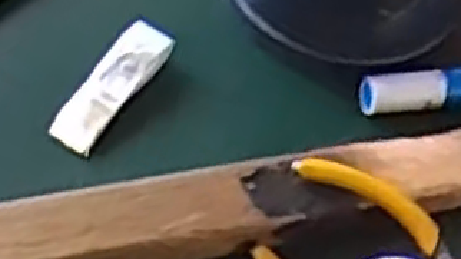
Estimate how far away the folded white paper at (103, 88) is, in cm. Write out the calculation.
Endpoints: (159, 30), (62, 146)
Real size ≈ 5.8 cm
Apparent size = √((159 - 62)² + (146 - 30)²) = 151 px
Focal length ≈ 1030 px
Depth = focal length × real size / apparent size = 1030 × 5.8 / 151 = 39.6 cm
